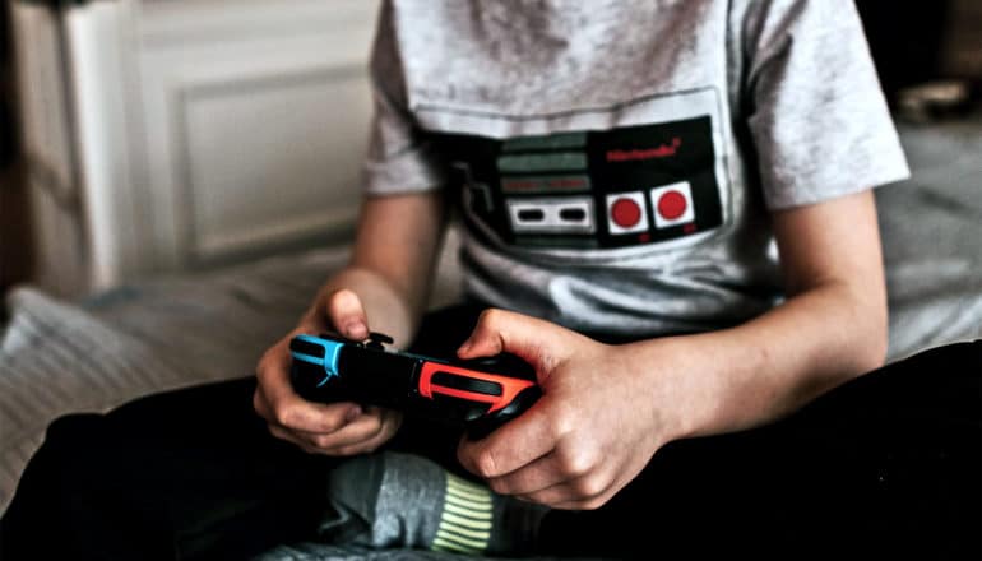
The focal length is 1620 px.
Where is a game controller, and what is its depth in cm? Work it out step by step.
Position in the image: (412, 381)
Edges: (292, 361), (534, 399)
Size in pixels = √((534 − 292)² + (399 − 361)²) = 245 px
Actual size ≈ 13.4 cm
Distance from the camera = focal length × actual size / size in pixels = 1620 × 13.4 / 245 = 88.6 cm
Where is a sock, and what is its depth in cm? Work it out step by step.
Position in the image: (422, 508)
Edges: (328, 492), (537, 528)
Size in pixels = √((537 − 328)² + (528 − 492)²) = 212 px
Actual size ≈ 13.1 cm
Distance from the camera = focal length × actual size / size in pixels = 1620 × 13.1 / 212 = 100.1 cm
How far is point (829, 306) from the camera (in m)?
0.985
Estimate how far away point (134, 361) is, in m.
1.269
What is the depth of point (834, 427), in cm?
91.3
